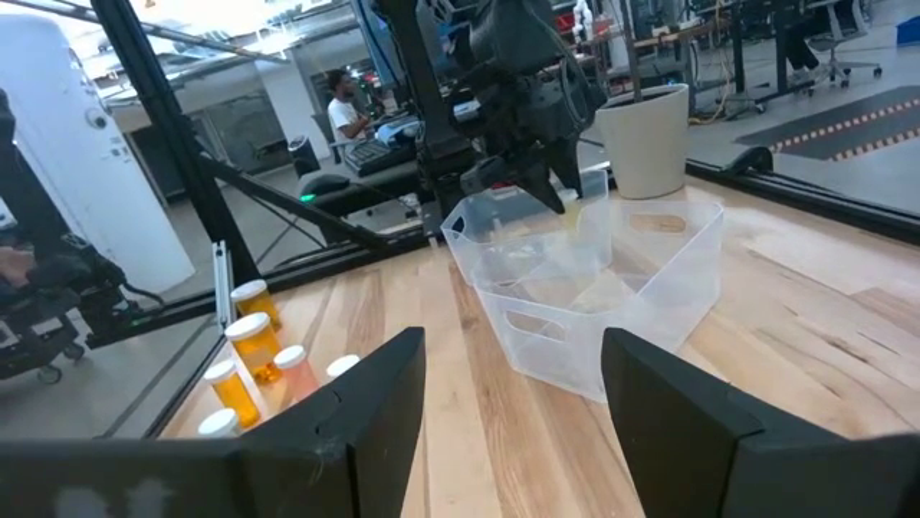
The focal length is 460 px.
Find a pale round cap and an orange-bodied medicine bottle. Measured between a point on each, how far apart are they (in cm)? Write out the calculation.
Pale round cap: pixel (245, 292), depth: about 59.7 cm
Orange-bodied medicine bottle: pixel (250, 333), depth: about 49.2 cm
Gap in the image plane: about 6.7 cm
Depth gap = 59.7 - 49.2 = 10.5 cm
Total distance = sqrt(gap in the image plane^2 + depth gap^2) = sqrt(6.7^2 + 10.5^2) = 12.5 cm
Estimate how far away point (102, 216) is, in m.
3.26
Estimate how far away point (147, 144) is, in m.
3.66
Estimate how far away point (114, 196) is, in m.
3.31
